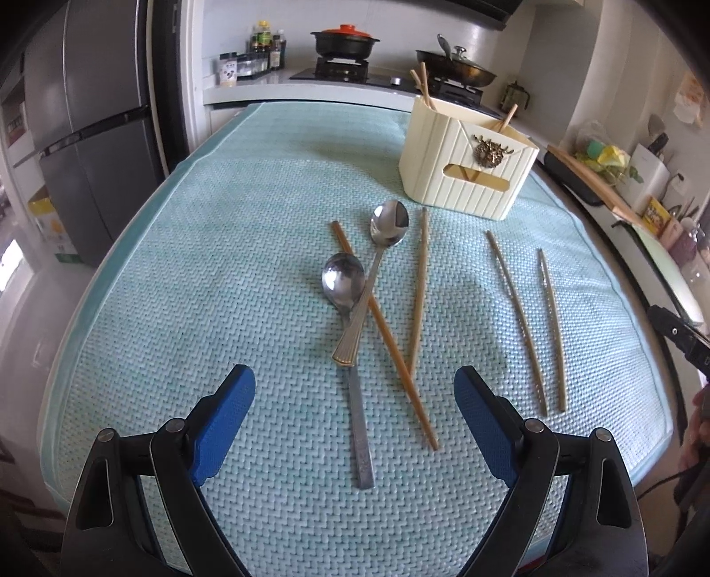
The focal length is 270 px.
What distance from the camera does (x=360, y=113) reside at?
1.910 feet

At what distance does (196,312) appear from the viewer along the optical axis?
0.200 m

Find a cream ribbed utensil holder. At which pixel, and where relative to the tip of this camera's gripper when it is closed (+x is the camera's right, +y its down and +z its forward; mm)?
(466, 171), offset (141, -187, 163)

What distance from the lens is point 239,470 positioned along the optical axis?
134 mm

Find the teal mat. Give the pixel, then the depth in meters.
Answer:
(222,266), 0.233 meters

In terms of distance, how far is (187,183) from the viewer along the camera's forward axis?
313 millimetres

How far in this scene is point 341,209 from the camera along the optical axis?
12.16 inches

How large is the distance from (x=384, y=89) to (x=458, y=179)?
563 mm

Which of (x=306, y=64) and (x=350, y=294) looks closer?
(x=350, y=294)

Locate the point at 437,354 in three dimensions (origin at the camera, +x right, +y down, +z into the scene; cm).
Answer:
(6.7, 4.8, 20.7)

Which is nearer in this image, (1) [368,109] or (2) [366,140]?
(2) [366,140]

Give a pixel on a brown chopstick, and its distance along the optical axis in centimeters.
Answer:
(396, 350), 19.7 centimeters

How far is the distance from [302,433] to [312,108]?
2.333 ft

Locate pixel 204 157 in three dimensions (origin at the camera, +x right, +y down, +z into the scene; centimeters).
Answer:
(-24.3, -22.4, 36.2)

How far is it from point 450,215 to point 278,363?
10.90 inches

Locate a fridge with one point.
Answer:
(98, 124)

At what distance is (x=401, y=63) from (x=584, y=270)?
120.0cm

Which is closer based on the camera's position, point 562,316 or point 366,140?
point 562,316

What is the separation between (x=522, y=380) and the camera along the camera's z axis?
19.6 centimetres

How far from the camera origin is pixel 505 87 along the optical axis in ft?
3.031

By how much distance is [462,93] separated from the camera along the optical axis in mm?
758
